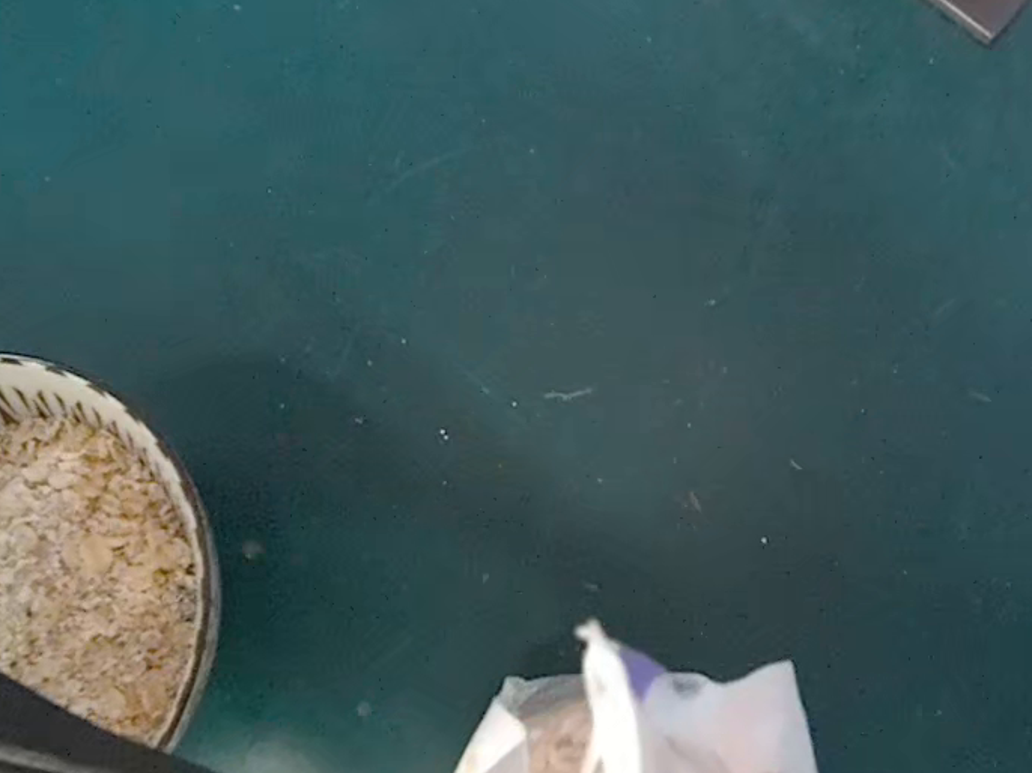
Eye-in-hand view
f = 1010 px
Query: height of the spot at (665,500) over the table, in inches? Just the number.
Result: 0.0
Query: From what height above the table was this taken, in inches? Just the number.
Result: 11.4
